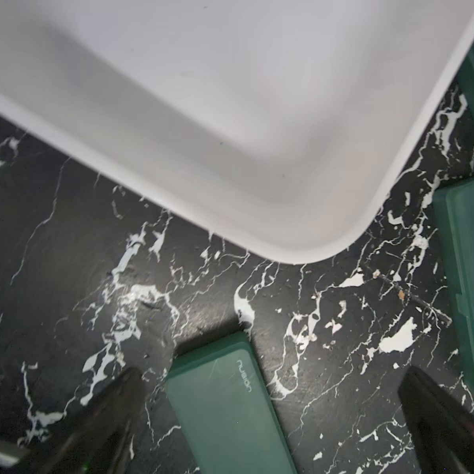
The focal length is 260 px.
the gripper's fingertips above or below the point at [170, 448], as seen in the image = Above
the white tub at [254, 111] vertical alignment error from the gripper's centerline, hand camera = Up: 7.3 cm
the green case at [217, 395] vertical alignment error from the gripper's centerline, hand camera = Down: 11.1 cm
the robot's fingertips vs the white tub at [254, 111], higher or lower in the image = Lower
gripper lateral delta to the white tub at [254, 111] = Left: 1.4 cm
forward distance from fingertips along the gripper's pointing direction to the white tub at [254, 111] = 15.7 cm
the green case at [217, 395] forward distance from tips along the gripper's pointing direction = 6.7 cm
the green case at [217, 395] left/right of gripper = Left
